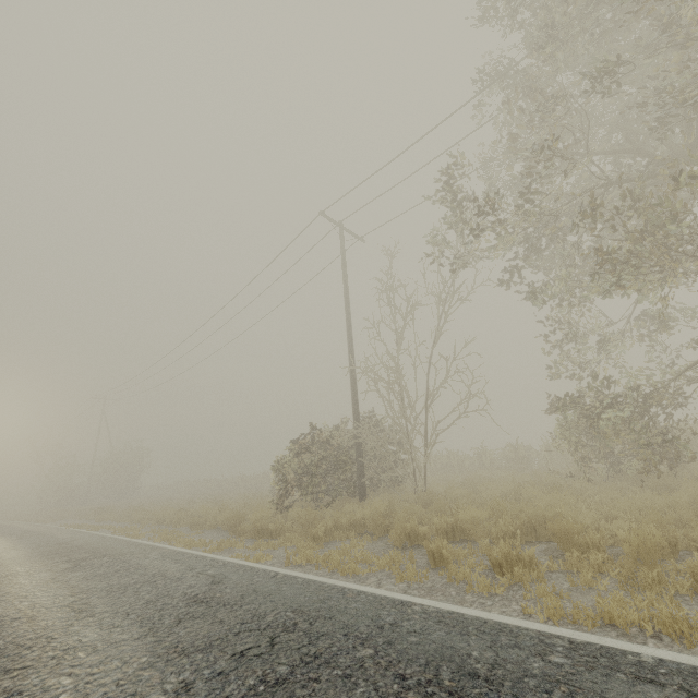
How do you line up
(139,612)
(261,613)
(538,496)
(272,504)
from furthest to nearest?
(272,504) > (538,496) > (139,612) > (261,613)

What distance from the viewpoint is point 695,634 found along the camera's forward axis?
9.02 ft

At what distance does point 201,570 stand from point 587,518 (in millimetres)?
6850

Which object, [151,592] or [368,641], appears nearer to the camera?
[368,641]

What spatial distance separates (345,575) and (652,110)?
34.2 ft

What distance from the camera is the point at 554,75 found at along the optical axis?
8781mm

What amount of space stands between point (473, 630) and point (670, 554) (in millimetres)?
3443

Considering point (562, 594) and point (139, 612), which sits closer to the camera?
point (562, 594)

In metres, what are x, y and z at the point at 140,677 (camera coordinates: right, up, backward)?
(-1.61, -2.53, -2.69)

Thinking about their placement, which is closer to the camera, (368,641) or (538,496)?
(368,641)

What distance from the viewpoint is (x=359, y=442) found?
42.0ft

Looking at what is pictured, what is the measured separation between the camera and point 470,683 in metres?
2.26

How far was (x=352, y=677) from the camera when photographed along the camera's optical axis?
243 cm

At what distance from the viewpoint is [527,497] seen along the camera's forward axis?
8953 millimetres

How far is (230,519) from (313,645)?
27.2 ft

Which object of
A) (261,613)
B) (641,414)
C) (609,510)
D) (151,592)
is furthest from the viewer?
(641,414)

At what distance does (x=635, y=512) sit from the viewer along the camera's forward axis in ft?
19.7

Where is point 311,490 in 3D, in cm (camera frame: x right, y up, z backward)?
(-126, -473, -1168)

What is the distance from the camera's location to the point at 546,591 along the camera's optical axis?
3916mm

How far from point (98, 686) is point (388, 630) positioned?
90.0 inches

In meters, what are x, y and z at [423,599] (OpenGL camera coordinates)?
(0.81, -2.73, -3.80)

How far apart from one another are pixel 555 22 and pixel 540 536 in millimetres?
10920

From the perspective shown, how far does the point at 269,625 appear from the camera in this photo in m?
3.42
